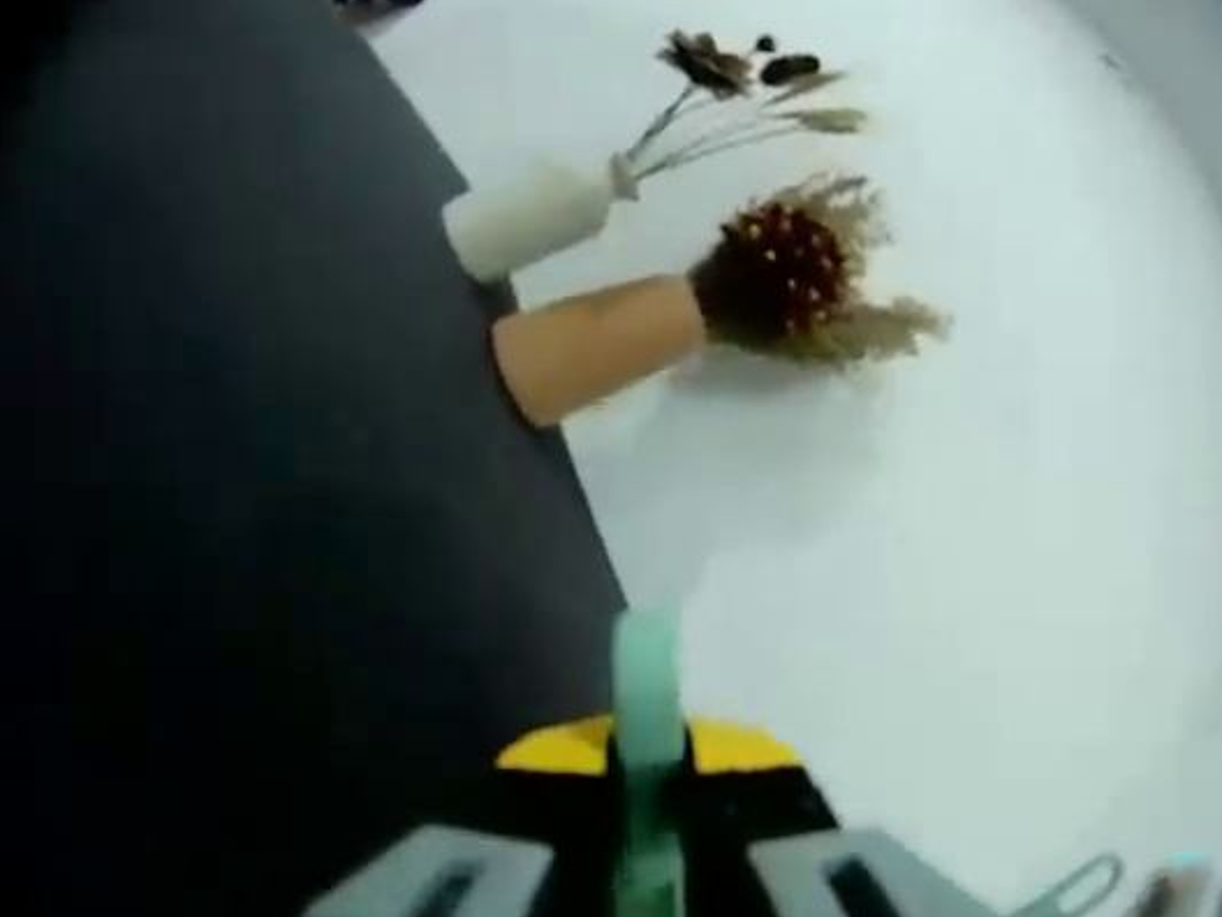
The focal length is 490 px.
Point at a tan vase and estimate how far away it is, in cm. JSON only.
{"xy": [605, 343], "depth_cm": 31.2}
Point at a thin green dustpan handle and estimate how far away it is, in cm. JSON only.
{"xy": [646, 679], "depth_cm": 8.6}
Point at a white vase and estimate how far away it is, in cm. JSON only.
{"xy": [535, 216], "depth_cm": 29.7}
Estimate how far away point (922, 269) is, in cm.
44.1
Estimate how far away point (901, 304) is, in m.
0.375
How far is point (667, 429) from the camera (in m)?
0.460
